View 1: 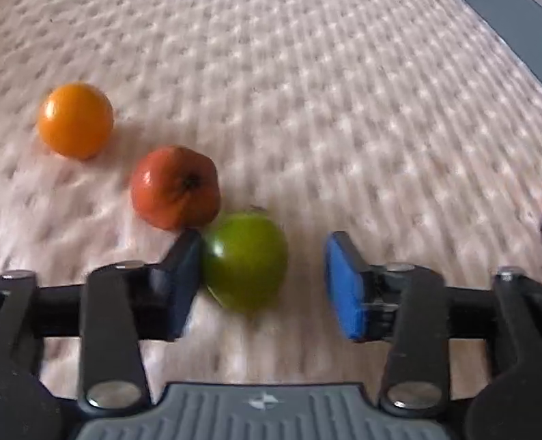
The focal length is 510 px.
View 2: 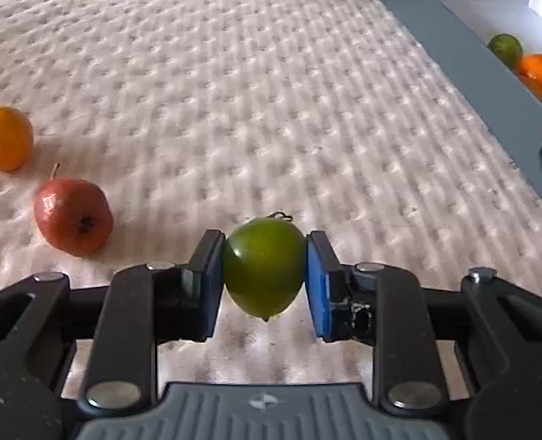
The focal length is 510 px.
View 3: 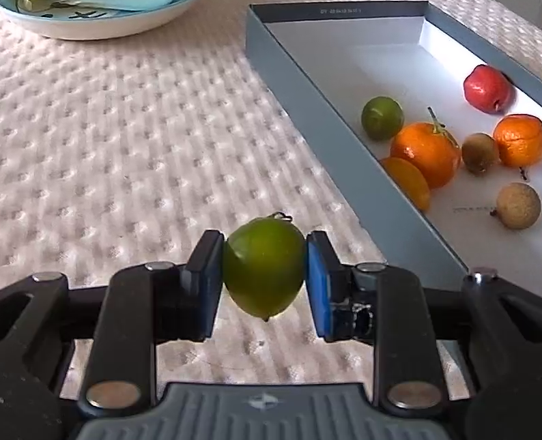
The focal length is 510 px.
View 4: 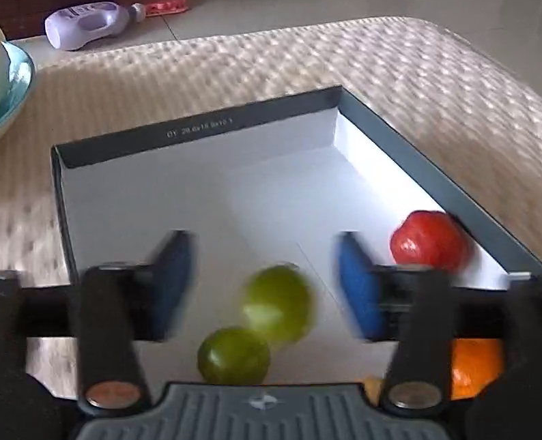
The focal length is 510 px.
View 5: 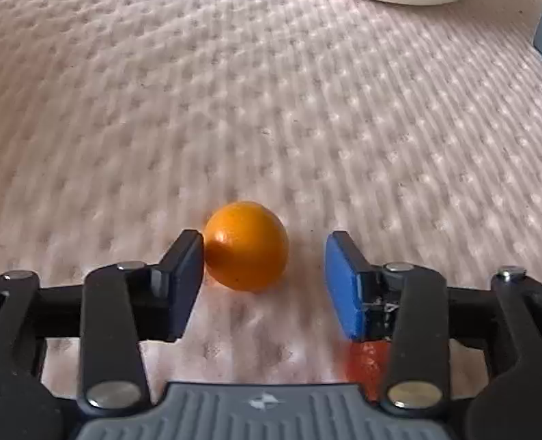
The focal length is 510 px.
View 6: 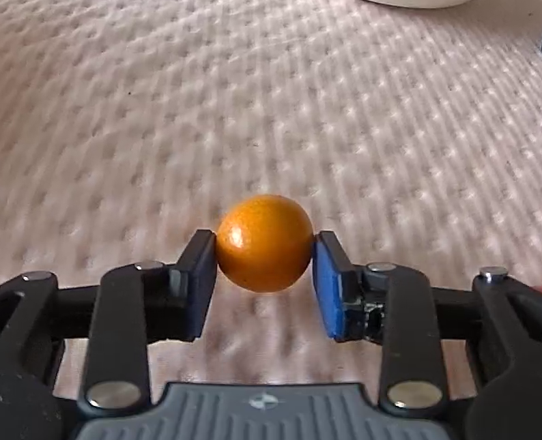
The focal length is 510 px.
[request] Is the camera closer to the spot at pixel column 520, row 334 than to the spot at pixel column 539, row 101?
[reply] yes
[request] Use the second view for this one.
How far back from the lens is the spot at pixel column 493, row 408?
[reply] 6.0 cm
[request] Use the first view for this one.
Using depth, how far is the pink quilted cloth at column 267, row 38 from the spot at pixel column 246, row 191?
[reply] 12.6 cm
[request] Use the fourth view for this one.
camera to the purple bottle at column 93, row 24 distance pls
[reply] 140.2 cm
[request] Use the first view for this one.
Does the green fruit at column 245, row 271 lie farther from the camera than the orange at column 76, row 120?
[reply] no
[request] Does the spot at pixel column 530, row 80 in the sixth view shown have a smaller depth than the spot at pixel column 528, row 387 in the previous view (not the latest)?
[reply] no
